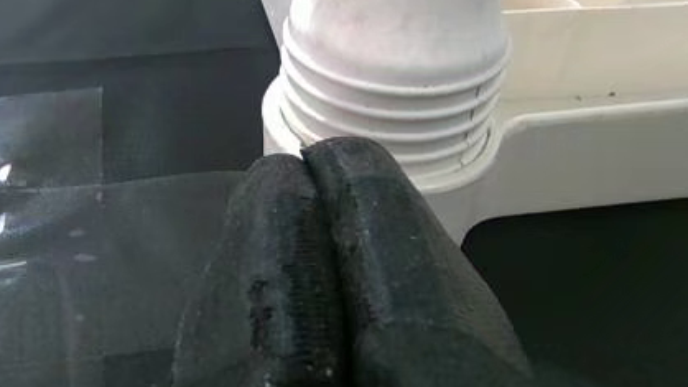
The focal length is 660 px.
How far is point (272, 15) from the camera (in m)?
0.274
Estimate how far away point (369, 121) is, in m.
0.153
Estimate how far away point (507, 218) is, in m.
0.190
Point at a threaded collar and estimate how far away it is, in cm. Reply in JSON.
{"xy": [394, 83], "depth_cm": 14.7}
